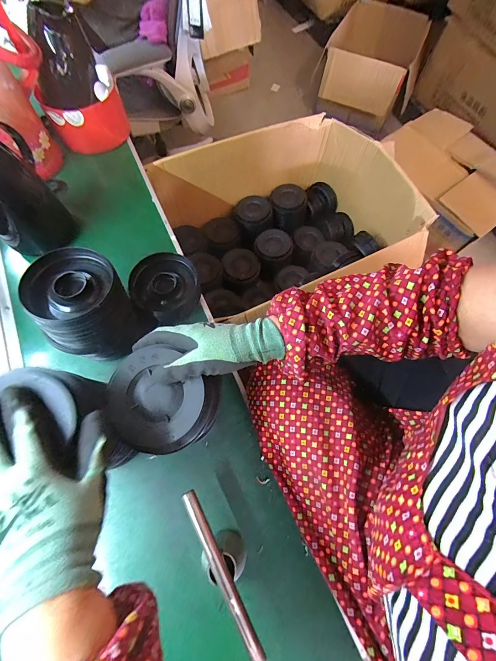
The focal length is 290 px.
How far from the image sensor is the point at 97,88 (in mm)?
637

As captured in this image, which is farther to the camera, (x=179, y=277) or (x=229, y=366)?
(x=179, y=277)

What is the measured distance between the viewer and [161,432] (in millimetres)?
330

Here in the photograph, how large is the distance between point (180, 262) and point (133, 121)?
989mm

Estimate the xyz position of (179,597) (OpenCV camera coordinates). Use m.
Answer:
(-0.094, 0.368, 0.414)

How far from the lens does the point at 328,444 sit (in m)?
0.38

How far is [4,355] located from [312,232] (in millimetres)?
870

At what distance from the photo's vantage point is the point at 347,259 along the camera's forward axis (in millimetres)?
820

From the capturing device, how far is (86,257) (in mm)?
449

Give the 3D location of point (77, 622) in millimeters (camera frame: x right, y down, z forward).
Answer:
(-114, 196, 203)

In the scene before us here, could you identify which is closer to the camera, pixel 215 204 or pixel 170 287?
pixel 170 287

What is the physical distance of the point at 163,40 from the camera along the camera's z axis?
951 mm

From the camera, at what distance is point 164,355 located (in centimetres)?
35.2

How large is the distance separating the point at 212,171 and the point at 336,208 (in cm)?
46.9

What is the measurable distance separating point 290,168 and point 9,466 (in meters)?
1.01

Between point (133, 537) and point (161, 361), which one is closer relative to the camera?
point (161, 361)

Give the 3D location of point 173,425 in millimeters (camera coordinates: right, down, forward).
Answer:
(-83, 105, 331)

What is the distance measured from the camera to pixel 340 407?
39.9 cm

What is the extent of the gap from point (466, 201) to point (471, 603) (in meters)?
1.46

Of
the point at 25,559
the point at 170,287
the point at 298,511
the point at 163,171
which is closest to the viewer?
the point at 25,559

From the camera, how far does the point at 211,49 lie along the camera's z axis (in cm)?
184.6

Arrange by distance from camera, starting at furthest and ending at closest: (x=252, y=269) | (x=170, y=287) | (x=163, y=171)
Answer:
(x=252, y=269) > (x=163, y=171) > (x=170, y=287)

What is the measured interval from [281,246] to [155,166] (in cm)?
42.2
